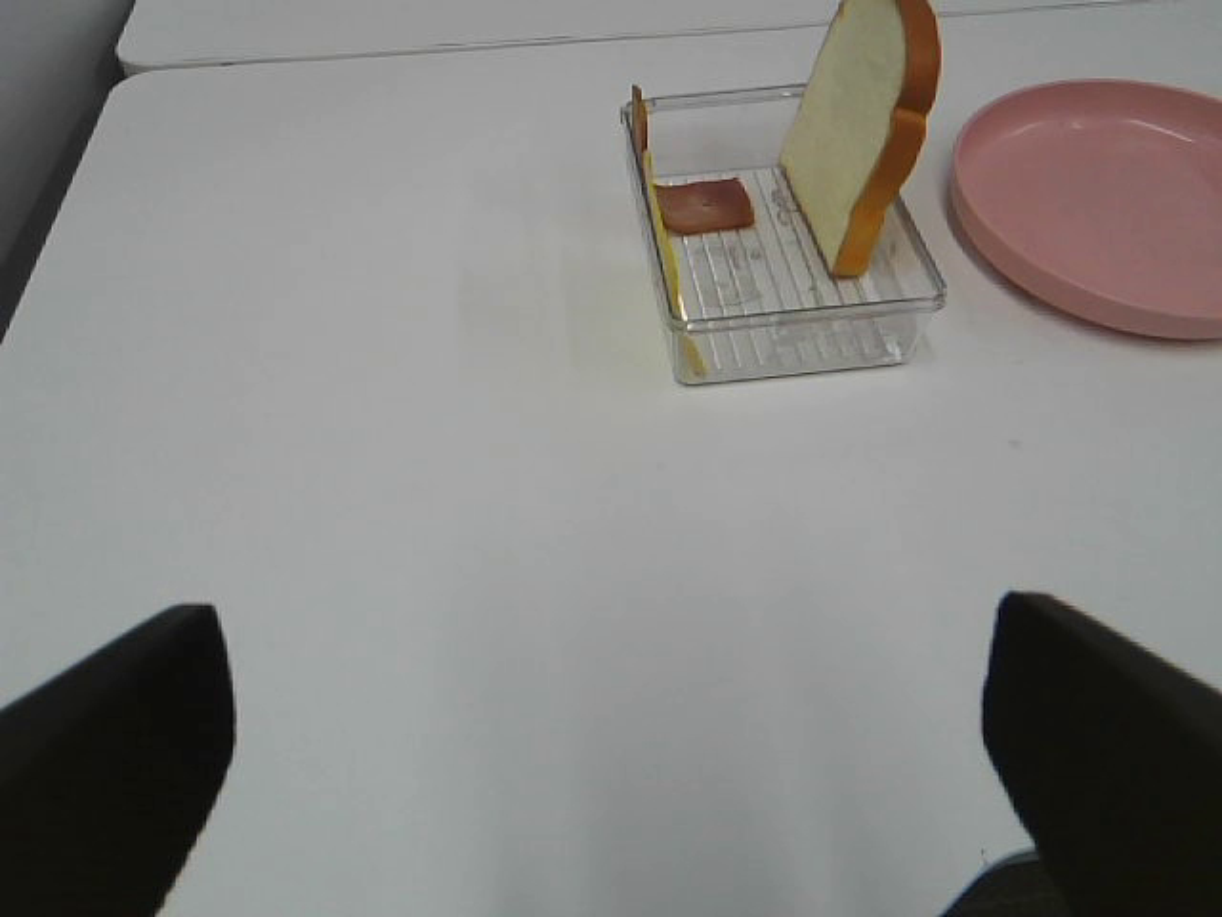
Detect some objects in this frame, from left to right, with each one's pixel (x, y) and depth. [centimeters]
brown sausage piece: [638, 123], 51.5 cm
brown sausage piece: [711, 205], 55.8 cm
bread slice: [856, 136], 48.6 cm
pink plate: [1100, 199], 55.8 cm

